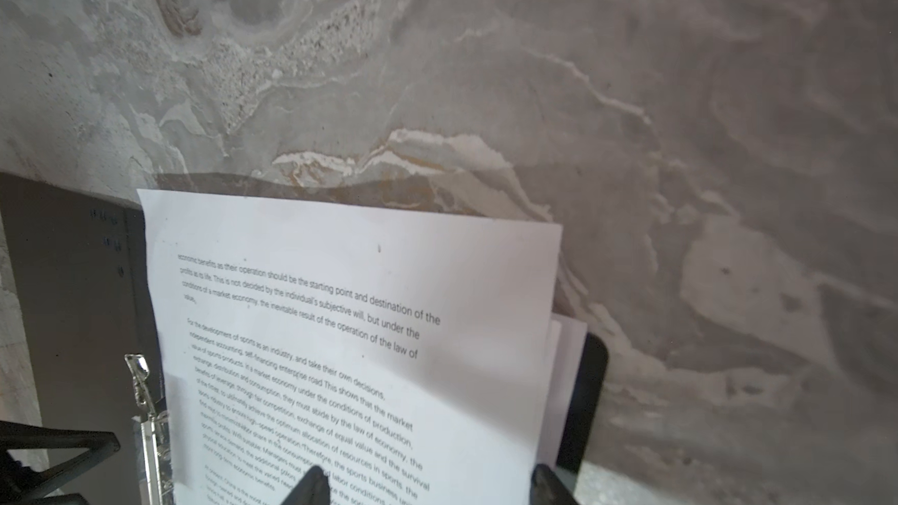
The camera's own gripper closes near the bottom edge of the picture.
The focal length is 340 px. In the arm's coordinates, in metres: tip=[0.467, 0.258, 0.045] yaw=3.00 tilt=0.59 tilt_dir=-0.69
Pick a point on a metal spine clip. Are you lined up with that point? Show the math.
Metal spine clip: pixel (151, 426)
Where the gripper would land: (459, 436)
Error right in the picture ≈ -0.193 m
Error up in the picture ≈ -0.046 m (as if seen from straight overhead; perspective puts the point's pixel above the landing spot)
Picture right, in the arm's axes = (cos(yaw), sin(yaw)) = (cos(3.00), sin(3.00)) = (-0.990, 0.141)
Picture up, in the arm's axes = (-sin(yaw), cos(yaw)) = (-0.141, -0.990)
Move = error right × picture right + error up × picture up = -0.193 × (-0.990, 0.141) + (-0.046) × (-0.141, -0.990) = (0.198, 0.018) m
Target = tip + move = (0.467, 0.258) + (0.198, 0.018) = (0.665, 0.276) m
Length of the move = √(0.198² + 0.018²) = 0.199 m
Lined up (within 0.02 m)? 0.199 ≥ 0.02, so no
